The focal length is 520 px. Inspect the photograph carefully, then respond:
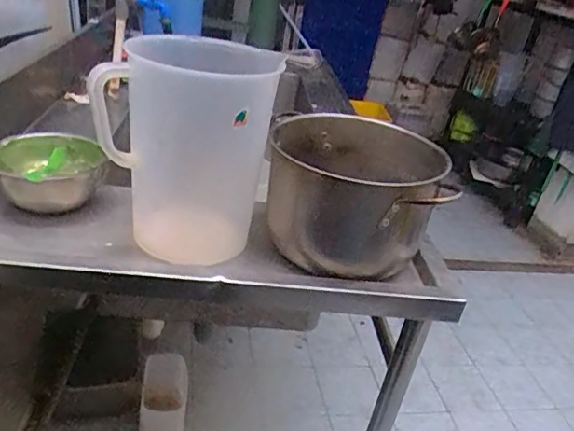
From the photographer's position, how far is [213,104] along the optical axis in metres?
0.609

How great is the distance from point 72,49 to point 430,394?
1.439 meters

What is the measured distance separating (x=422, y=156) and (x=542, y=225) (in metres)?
2.160

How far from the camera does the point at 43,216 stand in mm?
765

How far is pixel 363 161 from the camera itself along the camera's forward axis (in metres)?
0.875

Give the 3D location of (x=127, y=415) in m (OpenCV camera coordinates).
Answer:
(-0.418, 0.523, 1.369)

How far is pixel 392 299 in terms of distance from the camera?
69.1cm

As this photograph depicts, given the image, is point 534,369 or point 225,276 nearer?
point 225,276

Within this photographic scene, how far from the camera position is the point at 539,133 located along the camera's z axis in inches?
99.67

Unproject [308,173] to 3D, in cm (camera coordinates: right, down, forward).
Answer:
(2.8, -5.4, 67.6)

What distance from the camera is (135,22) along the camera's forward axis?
4.306 feet

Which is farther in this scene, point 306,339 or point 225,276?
point 306,339

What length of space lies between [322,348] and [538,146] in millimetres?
1543

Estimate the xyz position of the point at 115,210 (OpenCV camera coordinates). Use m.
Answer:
(-0.263, -0.008, 0.800)

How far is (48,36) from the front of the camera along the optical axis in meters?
1.203

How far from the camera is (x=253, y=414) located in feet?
5.084

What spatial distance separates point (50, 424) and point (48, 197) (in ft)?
2.589

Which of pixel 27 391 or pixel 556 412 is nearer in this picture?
pixel 27 391

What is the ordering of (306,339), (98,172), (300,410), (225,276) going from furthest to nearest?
(306,339) → (300,410) → (98,172) → (225,276)

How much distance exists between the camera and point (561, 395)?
1.776 metres

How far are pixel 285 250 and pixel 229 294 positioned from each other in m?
0.119

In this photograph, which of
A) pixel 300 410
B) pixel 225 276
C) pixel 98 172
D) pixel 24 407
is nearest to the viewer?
pixel 225 276

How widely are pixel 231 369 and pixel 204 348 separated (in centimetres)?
11.1
